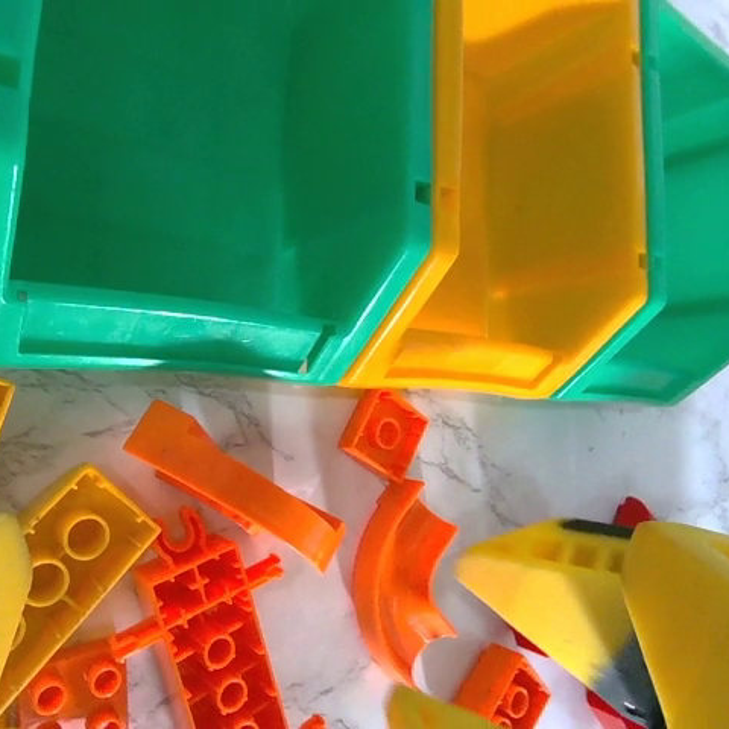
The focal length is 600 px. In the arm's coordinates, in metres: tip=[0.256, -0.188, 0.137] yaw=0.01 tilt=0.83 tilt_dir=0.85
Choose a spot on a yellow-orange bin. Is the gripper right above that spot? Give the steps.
Yellow-orange bin: pixel (530, 277)
Where the gripper would land: (104, 470)
Offset right in the image ≈ 0.185 m
Offset up in the image ≈ 0.083 m
Image right, in the arm's axes = (cos(yaw), sin(yaw)) = (cos(0.01), sin(0.01)) = (1.000, 0.010)
Image up, in the arm's axes = (-sin(yaw), cos(yaw)) = (-0.010, 1.000)
Move = offset right × image right + offset up × image up = 0.185 × (1.000, 0.010) + 0.083 × (-0.010, 1.000) = (0.184, 0.085) m
Goal = tip + move = (0.256, -0.188) + (0.184, 0.085) = (0.440, -0.103) m
Distance to move = √(0.184² + 0.085²) = 0.203 m
Lined up (within 0.02 m)? 0.203 ≥ 0.02, so no
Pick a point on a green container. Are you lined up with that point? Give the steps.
Green container: pixel (196, 183)
Where the gripper would land: (104, 470)
Offset right in the image ≈ 0.029 m
Offset up in the image ≈ 0.104 m
Image right, in the arm's axes = (cos(yaw), sin(yaw)) = (cos(0.01), sin(0.01)) = (1.000, 0.010)
Image up, in the arm's axes = (-sin(yaw), cos(yaw)) = (-0.010, 1.000)
Move = offset right × image right + offset up × image up = 0.029 × (1.000, 0.010) + 0.104 × (-0.010, 1.000) = (0.028, 0.104) m
Goal = tip + move = (0.256, -0.188) + (0.028, 0.104) = (0.284, -0.084) m
Distance to move = √(0.028² + 0.104²) = 0.108 m
Lined up (within 0.02 m)? 0.108 ≥ 0.02, so no
